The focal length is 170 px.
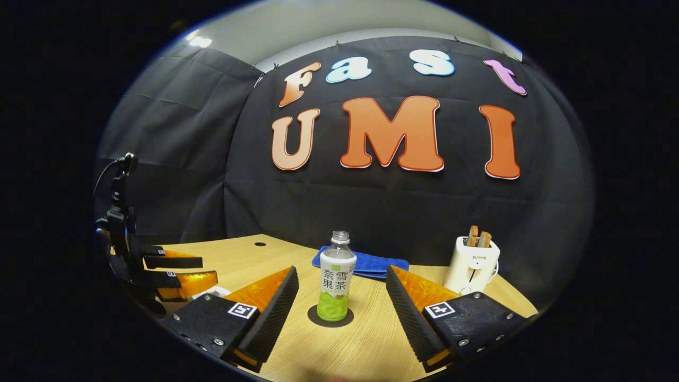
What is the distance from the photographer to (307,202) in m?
0.648

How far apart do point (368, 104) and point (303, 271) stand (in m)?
0.664

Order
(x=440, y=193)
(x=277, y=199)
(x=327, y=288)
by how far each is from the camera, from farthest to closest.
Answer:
1. (x=277, y=199)
2. (x=440, y=193)
3. (x=327, y=288)

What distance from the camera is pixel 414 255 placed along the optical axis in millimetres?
499

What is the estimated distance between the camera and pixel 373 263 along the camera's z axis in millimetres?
496

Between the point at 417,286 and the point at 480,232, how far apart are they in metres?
0.478

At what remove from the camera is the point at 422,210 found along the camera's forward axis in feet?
1.554

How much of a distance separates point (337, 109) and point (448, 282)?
0.736 metres

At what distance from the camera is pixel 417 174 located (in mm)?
471

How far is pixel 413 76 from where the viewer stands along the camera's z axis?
1.468 feet

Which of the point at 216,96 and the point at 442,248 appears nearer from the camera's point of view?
the point at 442,248

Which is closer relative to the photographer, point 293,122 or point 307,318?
point 307,318

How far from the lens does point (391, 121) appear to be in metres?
0.491

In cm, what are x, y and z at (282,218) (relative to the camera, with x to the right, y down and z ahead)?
(-25.4, 11.5, 70.6)

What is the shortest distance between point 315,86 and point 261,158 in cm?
48.3

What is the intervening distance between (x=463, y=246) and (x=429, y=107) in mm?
478

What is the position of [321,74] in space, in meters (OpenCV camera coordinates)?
(-0.099, -0.693, 0.648)

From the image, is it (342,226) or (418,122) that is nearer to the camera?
(418,122)

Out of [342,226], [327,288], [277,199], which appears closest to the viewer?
[327,288]

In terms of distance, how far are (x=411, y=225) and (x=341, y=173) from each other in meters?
0.304

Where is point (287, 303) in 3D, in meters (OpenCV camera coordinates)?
(-0.038, 0.089, 0.095)

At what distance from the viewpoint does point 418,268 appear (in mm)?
485

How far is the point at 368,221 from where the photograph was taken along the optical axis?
55.2 centimetres
